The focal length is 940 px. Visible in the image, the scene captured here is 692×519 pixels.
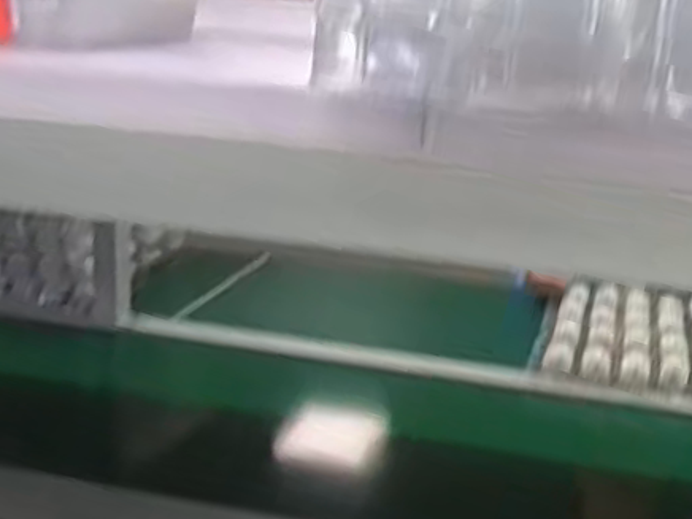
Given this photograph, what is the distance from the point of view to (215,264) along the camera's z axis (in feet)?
6.176

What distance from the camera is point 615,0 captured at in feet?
0.954

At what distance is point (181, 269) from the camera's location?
1.849 meters

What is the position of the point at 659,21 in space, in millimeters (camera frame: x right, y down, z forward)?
(100, -75, 286)

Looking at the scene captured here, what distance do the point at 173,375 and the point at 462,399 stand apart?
2.278 ft

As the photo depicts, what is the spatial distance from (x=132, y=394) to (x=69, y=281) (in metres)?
0.223

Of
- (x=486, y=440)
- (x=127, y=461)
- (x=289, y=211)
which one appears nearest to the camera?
(x=289, y=211)

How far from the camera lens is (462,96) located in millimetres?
307

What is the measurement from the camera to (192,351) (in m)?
1.667

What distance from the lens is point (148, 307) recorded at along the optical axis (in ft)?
6.016

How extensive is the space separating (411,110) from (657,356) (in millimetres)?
1152

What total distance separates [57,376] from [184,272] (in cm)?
33.6

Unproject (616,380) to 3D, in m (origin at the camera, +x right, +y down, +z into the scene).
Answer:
(0.387, 0.171, 1.333)

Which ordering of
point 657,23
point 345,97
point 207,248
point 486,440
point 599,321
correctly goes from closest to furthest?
point 657,23, point 345,97, point 599,321, point 207,248, point 486,440

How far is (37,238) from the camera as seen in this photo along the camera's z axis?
5.180 feet

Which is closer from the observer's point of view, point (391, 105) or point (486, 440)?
point (391, 105)

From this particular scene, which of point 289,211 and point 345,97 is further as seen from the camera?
point 289,211

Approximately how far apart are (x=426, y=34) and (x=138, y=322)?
131.3 cm

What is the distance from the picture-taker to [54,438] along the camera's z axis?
5.263ft

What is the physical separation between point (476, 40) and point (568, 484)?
5.872ft

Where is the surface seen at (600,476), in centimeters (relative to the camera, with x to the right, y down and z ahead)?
(51.9, 43.9, 191.9)

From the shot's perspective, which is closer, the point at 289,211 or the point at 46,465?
the point at 289,211

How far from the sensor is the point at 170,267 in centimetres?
184.3
